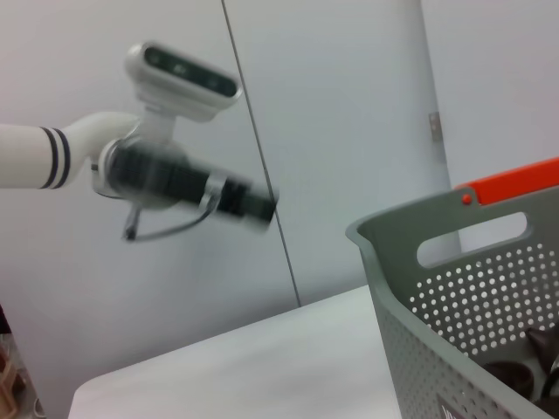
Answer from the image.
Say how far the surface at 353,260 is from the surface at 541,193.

roughly 39.7 centimetres

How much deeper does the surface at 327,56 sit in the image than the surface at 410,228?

roughly 31.0 centimetres

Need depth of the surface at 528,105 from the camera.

roughly 64.6 centimetres

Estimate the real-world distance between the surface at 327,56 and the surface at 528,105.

roughly 28.4 centimetres

